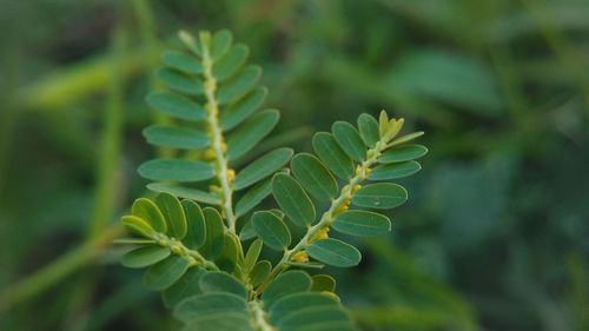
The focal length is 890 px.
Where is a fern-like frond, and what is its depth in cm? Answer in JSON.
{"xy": [210, 120], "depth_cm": 13.1}
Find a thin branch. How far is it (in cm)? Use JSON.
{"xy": [217, 133], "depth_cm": 13.0}
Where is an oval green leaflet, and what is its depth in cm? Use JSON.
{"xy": [176, 170], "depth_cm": 12.5}
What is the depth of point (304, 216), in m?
0.115
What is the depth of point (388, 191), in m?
0.113
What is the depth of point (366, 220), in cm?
11.2
